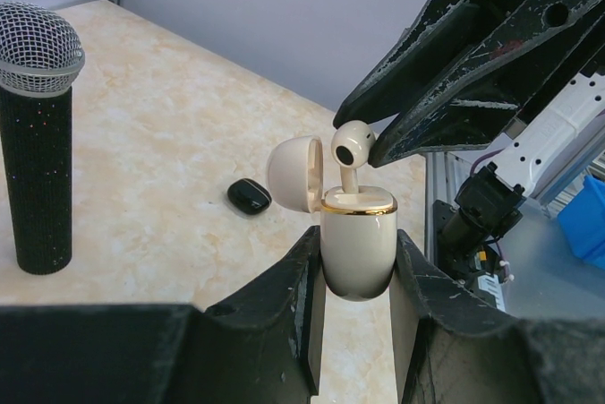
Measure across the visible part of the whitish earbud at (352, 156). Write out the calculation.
Real size ≈ 1.3 cm
Opposite edges: (331, 149), (366, 161)
Size in pixels = sqrt((366 - 331)^2 + (161 - 149)^2) = 37 px
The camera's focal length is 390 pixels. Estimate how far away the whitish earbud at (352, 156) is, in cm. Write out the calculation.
Depth = focal length * real size / size in pixels = 390 * 1.3 / 37 = 13.7 cm
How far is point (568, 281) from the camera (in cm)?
69.6
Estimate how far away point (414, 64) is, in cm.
14.9
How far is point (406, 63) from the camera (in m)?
0.15
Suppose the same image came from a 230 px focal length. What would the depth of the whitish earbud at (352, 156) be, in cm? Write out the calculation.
Depth = focal length * real size / size in pixels = 230 * 1.3 / 37 = 8.1 cm
